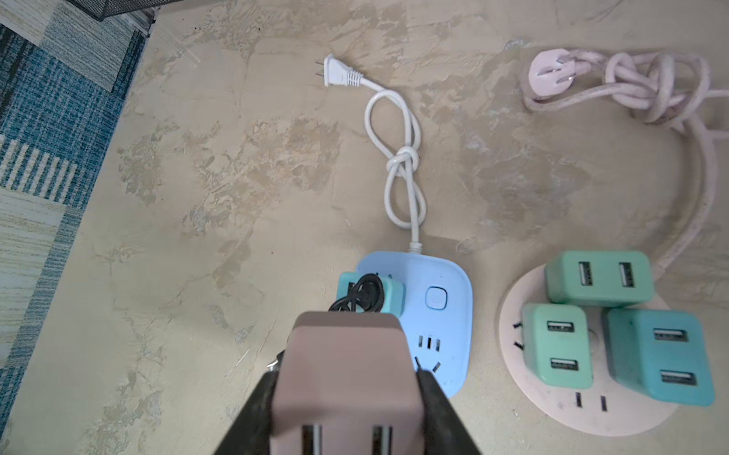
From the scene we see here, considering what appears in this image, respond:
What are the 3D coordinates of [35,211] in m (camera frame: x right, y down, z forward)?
(-0.533, -0.025, 0.462)

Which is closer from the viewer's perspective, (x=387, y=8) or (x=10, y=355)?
(x=387, y=8)

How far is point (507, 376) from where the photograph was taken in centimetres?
24.2

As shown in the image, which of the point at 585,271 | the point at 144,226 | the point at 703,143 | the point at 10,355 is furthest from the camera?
the point at 10,355

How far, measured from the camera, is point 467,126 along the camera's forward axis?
0.30 metres

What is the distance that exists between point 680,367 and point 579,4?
0.29m

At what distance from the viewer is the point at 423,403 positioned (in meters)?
0.08

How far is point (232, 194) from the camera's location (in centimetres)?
37.0

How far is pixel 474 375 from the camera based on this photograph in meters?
0.25

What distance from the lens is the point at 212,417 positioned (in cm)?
31.1

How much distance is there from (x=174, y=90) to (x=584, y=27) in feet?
1.72

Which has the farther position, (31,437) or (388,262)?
(31,437)

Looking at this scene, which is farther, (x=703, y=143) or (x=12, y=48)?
(x=12, y=48)

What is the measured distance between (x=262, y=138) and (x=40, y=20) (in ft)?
1.42

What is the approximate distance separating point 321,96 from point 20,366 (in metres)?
0.63

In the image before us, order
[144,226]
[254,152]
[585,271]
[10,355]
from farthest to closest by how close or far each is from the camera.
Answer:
1. [10,355]
2. [144,226]
3. [254,152]
4. [585,271]

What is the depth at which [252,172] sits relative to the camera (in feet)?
1.21

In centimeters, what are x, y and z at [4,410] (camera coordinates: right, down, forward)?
(-57.4, 27.3, 45.9)

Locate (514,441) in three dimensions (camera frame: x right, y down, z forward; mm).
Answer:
(107, 144, 232)

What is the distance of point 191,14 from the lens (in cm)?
49.0

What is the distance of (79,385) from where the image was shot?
0.38 m

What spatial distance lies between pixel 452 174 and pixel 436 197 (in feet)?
0.08

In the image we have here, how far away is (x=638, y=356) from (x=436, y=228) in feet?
0.49
